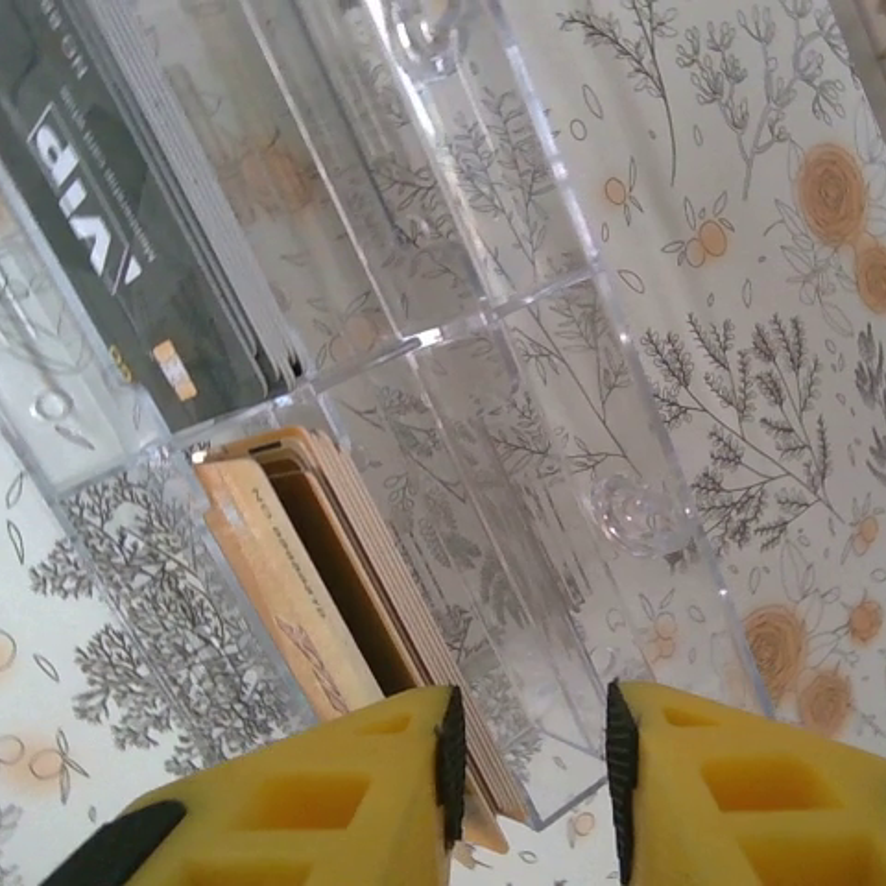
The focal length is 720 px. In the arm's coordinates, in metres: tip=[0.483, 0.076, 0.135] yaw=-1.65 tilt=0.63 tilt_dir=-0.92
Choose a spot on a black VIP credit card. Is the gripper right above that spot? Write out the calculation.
Black VIP credit card: at (34, 74)
Where the gripper would land: (421, 633)
Offset right in the image ≈ -0.059 m
Offset up in the image ≈ 0.097 m
Image right, in the arm's axes = (cos(yaw), sin(yaw)) = (cos(-1.65), sin(-1.65)) = (-0.079, -0.997)
Image up, in the arm's axes = (-sin(yaw), cos(yaw)) = (0.997, -0.079)
Move = offset right × image right + offset up × image up = -0.059 × (-0.079, -0.997) + 0.097 × (0.997, -0.079) = (0.101, 0.051) m
Target = tip + move = (0.483, 0.076) + (0.101, 0.051) = (0.584, 0.127) m
Distance to move = √(0.101² + 0.051²) = 0.113 m
Lined up (within 0.02 m)? 0.113 ≥ 0.02, so no
